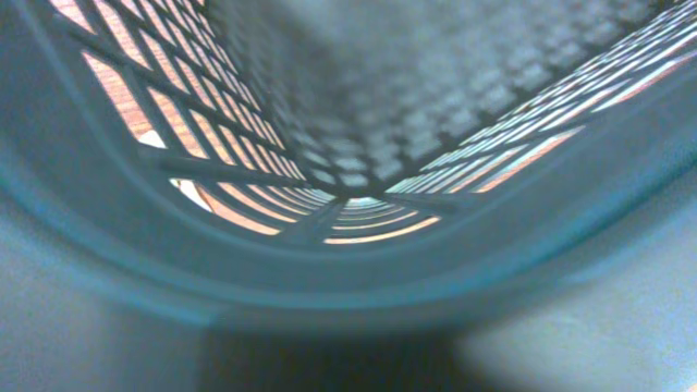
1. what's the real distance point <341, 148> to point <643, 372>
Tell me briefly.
Around 26.8 cm.
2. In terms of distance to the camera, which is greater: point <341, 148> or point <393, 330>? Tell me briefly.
point <341, 148>
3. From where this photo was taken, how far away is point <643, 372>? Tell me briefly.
6.2 cm.
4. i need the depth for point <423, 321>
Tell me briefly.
Roughly 6.3 cm.
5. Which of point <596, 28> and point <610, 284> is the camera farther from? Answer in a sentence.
Point <596, 28> sits farther back.
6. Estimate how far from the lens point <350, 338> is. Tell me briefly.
Maybe 6.1 cm.
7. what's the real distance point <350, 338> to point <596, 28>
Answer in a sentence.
That's roughly 35.2 cm.
